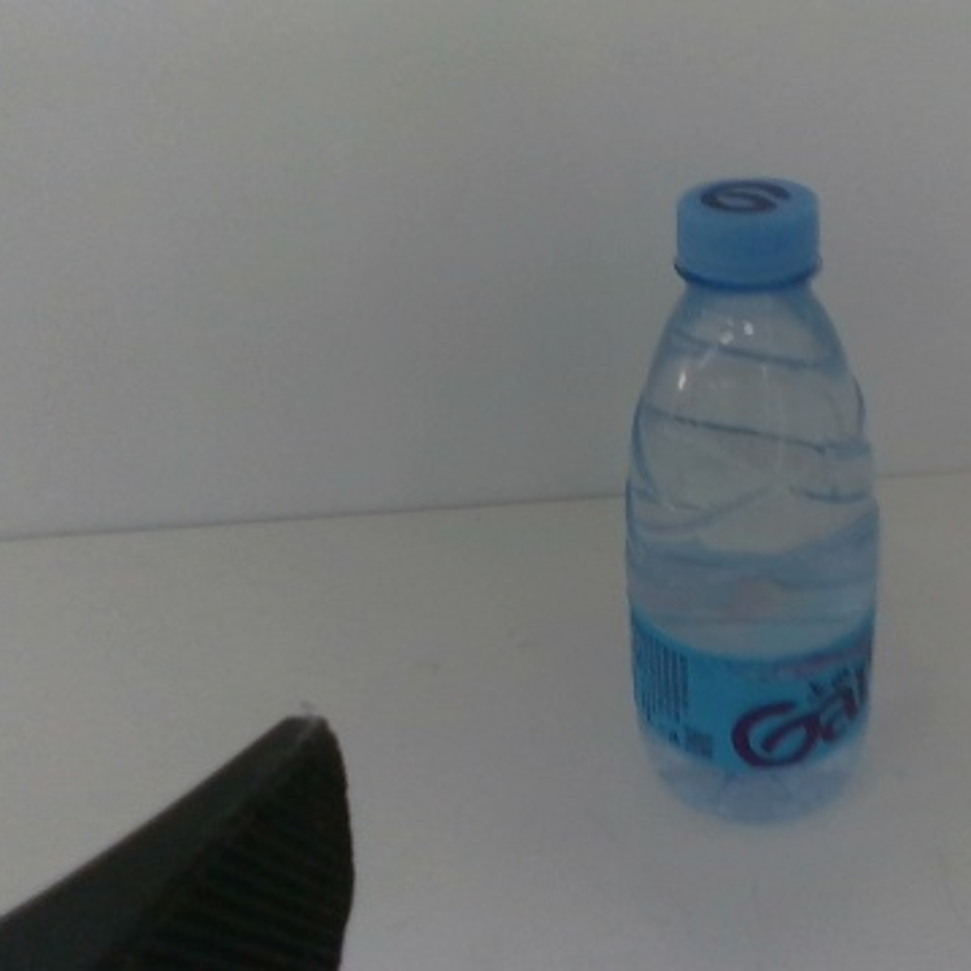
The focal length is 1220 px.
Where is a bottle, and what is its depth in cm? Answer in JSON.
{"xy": [751, 513], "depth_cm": 28.8}
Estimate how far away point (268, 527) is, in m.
0.469
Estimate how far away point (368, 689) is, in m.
0.386
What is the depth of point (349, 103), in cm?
39.1
